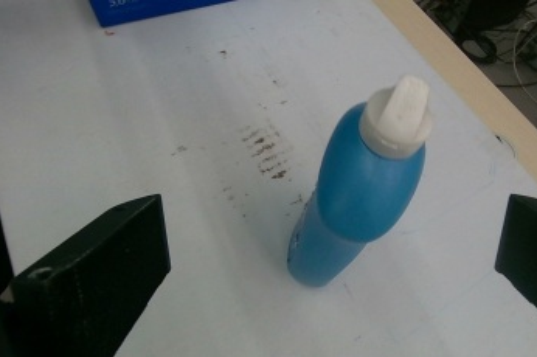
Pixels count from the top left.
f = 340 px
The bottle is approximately 4.8 centimetres in width.
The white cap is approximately 3.7 centimetres in width.
